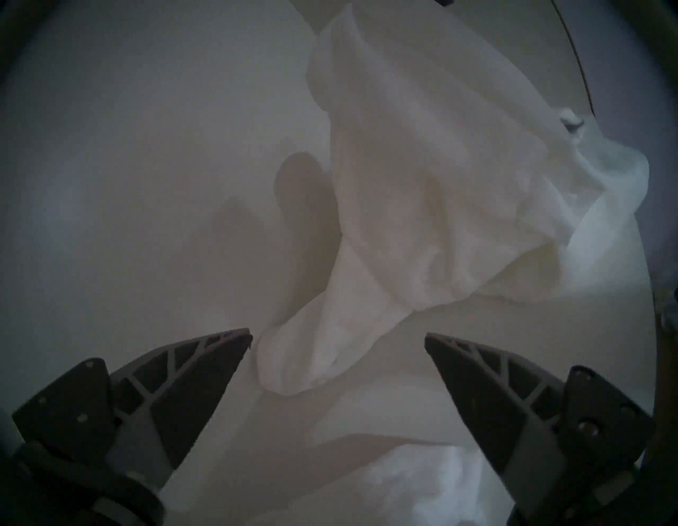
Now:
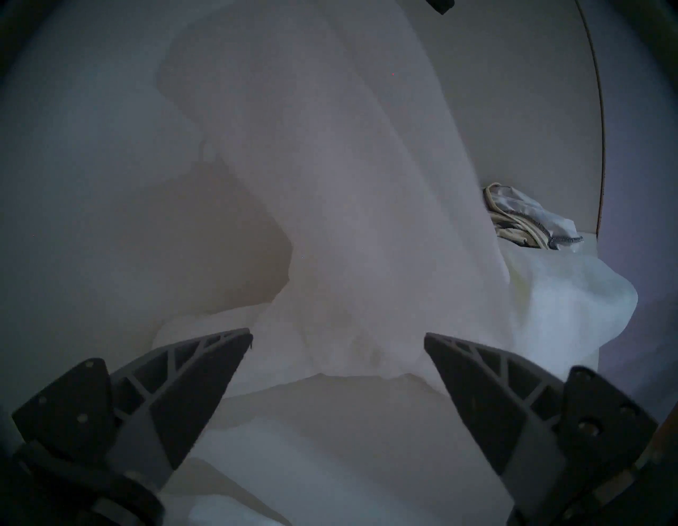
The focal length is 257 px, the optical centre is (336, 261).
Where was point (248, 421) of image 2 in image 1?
[376, 386]
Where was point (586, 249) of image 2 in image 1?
[592, 130]
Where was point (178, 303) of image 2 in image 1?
[263, 319]
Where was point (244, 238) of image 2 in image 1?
[290, 241]
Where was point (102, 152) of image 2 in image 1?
[140, 221]
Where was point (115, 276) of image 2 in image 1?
[202, 321]
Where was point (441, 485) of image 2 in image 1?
[558, 366]
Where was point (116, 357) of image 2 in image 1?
[231, 389]
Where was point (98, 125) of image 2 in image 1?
[123, 199]
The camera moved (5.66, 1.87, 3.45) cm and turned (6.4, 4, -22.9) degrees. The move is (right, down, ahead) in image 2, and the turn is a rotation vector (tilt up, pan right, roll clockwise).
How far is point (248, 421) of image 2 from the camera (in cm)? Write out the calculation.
Same point in image 1: (376, 386)
Lens distortion: too large to triangulate
Depth by eye ≈ 27.2 cm
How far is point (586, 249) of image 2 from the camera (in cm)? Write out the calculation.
Same point in image 1: (592, 130)
Lens distortion: too large to triangulate
Depth by eye ≈ 39.8 cm
